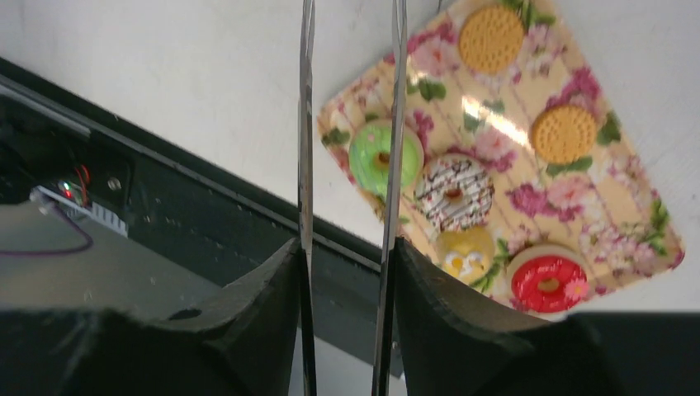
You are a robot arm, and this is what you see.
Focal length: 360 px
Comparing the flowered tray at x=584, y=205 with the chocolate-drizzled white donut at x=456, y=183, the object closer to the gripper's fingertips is the chocolate-drizzled white donut.
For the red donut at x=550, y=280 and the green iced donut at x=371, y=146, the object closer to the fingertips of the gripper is the green iced donut.
